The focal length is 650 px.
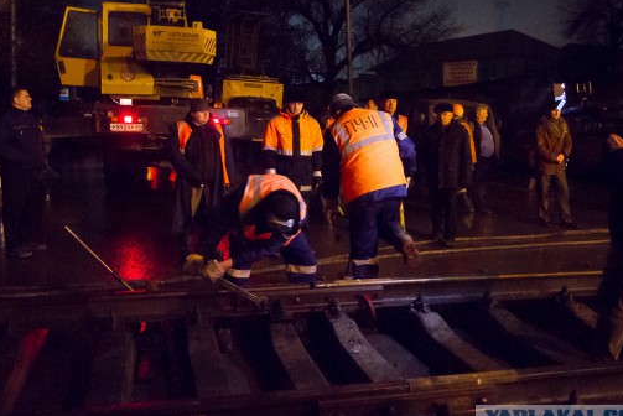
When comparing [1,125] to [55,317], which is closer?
[55,317]

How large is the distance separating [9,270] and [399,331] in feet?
13.1

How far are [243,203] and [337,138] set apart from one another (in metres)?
1.24

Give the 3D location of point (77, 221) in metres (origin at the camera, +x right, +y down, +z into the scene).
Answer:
(-3.39, 0.19, 9.37)

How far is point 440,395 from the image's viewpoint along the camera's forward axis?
3.72 metres

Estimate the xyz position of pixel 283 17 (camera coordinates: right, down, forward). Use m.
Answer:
(-1.76, -11.76, 40.13)

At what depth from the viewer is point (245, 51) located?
1726 centimetres

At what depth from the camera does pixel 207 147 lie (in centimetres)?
661

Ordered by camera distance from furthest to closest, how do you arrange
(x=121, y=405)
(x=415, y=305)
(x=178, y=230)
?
(x=178, y=230) → (x=415, y=305) → (x=121, y=405)

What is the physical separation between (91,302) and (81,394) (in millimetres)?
738

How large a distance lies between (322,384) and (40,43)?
25.7 metres

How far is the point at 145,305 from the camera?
4887 millimetres

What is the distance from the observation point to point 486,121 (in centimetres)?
1067

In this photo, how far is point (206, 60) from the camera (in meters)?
13.3

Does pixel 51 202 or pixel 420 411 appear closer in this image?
pixel 420 411

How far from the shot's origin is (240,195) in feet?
15.1

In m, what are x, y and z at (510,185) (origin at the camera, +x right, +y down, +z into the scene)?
(4.29, -0.50, 14.25)

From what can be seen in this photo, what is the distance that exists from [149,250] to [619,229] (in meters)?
5.18

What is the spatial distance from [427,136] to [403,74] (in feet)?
144

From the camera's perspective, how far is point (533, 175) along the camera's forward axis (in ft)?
44.6

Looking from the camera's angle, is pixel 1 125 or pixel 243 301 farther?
pixel 1 125

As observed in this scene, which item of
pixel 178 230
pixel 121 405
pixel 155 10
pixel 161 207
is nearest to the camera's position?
pixel 121 405

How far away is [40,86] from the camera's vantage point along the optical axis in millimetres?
26904
